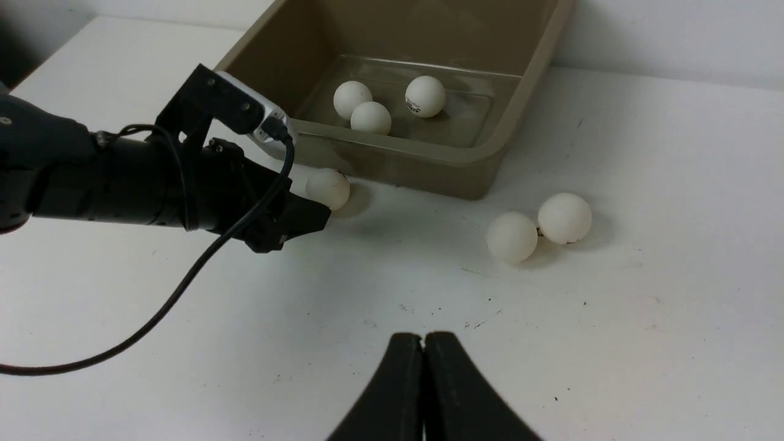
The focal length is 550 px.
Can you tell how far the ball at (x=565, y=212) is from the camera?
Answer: Around 42.3 centimeters.
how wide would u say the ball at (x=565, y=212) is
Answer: Maybe 4.0 centimeters.
